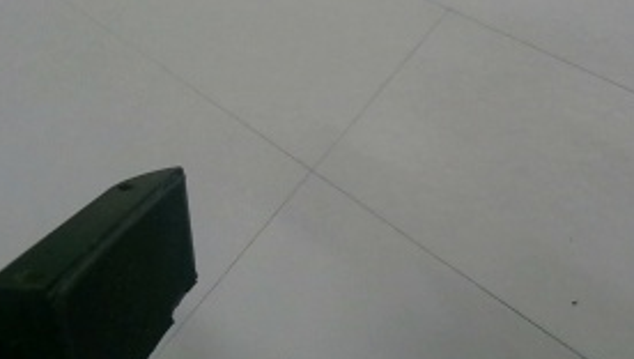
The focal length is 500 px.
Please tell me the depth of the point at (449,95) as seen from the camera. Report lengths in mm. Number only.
194
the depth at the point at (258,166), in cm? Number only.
20.5
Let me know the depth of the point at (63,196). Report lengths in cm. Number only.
22.5
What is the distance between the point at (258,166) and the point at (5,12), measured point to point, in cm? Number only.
18.7
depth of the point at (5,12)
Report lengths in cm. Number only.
28.8
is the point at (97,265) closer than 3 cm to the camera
No.
